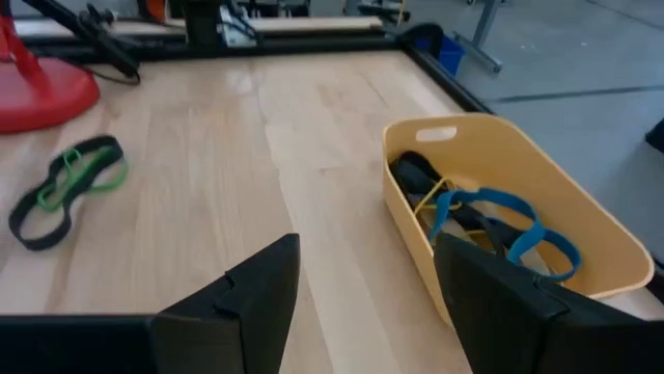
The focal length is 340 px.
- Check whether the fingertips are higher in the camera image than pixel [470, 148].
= no
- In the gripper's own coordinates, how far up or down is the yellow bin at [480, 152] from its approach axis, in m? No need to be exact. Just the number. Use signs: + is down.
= 0.03
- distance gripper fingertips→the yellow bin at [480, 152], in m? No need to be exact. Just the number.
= 0.30
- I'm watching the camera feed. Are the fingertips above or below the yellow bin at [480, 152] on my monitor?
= below
